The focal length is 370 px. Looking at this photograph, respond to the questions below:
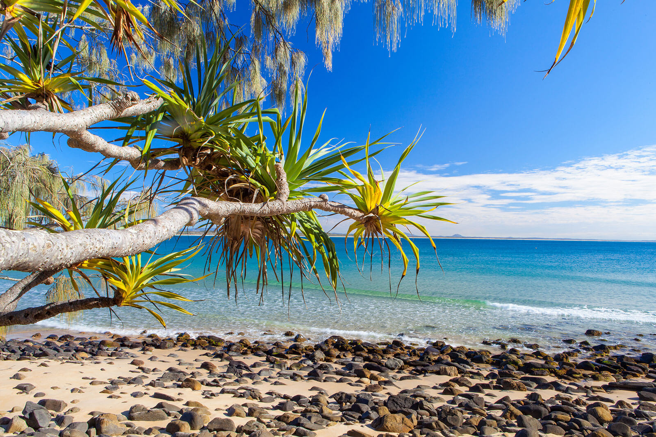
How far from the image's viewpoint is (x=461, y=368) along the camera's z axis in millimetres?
5891

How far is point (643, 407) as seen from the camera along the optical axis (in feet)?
14.5

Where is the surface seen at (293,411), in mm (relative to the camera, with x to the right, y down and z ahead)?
(-345, 1948, 3771)

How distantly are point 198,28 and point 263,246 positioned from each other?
10.5 feet

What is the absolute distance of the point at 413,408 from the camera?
12.9 feet

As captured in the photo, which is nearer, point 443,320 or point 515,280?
point 443,320

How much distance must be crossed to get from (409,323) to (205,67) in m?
9.03

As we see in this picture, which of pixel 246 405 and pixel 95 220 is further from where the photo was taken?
pixel 246 405

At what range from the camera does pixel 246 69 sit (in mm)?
4348

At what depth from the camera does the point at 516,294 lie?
16.5m

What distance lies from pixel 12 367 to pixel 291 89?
521 centimetres

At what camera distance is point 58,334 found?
809cm

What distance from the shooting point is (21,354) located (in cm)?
580

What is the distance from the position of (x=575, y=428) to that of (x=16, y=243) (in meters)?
4.67

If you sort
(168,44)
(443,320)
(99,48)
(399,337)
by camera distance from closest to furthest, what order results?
(99,48)
(168,44)
(399,337)
(443,320)

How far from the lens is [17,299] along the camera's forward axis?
1.65 m

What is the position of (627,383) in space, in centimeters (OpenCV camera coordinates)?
(429, 236, 535)

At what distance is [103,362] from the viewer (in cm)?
563

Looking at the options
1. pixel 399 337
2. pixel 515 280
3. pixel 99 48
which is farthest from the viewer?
pixel 515 280

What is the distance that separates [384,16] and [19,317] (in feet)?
12.4

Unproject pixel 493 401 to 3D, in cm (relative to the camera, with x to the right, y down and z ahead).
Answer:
(200, 220, 451)

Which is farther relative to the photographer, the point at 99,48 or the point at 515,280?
the point at 515,280

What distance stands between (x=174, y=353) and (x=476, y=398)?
16.4ft
